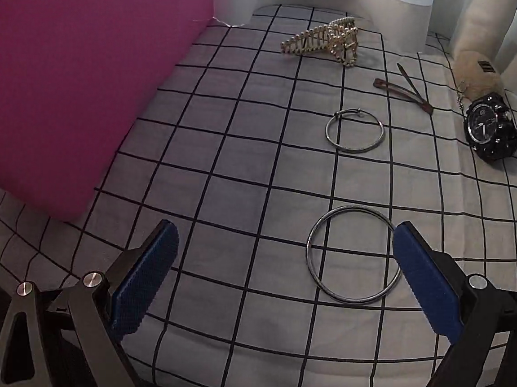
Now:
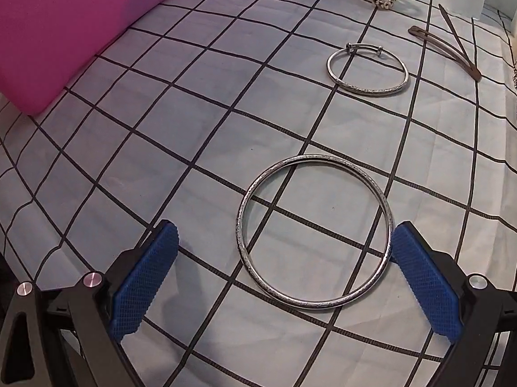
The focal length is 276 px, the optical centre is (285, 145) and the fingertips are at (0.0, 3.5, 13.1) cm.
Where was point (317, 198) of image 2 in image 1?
[349, 234]
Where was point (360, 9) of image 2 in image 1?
[332, 71]
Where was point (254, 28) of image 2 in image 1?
[258, 109]
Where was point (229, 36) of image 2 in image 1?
[239, 120]
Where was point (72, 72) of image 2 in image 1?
[98, 174]
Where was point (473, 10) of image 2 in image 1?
[418, 46]
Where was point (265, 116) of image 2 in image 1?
[296, 186]
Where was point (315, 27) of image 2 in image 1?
[303, 98]
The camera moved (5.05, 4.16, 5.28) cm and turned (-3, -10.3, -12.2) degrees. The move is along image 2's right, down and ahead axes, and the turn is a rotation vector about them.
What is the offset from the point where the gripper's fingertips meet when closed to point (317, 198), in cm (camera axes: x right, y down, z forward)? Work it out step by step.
Match in image 1: (349, 234)
Lens distortion: small
Corrected for the turn = (349, 234) rotated by (3, 10.3, 12.2) degrees = (382, 240)
Parallax in x = 382 - 317 = 65 px
Pixels from centre = 382 - 285 = 97 px
Depth = (focal length * move right - pixels from centre * move ahead) / parallax = (276 * 5.05 - 97 * 5.28) / 65 = (1393.8 - 512.16) / 65 = 881.64 / 65 = 13.6 cm
Right of the camera = (x - centre x) * depth / focal length = (317 - 285) * 13.6 / 276 = 1.6 cm
Down from the camera = (y - centre y) * depth / focal length = (198 - 145) * 13.6 / 276 = 2.6 cm
Offset = (right, down, depth) - fingertips = (1.6, 2.6, 13.6) - (0.0, 3.5, 13.1) = (1.6, -0.9, 0.5) cm
Between the fingers? maybe
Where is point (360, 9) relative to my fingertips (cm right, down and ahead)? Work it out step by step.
Match in image 1: (332, 71)
Lens distortion: too large to triangulate
Estimated depth ~ 20.5 cm
Right of the camera ~ 6.3 cm
Down from the camera ~ -11.4 cm
Offset = (right, down, depth) - fingertips = (6.3, -11.4, 20.5) - (0.0, 3.5, 13.1) = (6.3, -14.9, 7.4) cm
Between the fingers? no
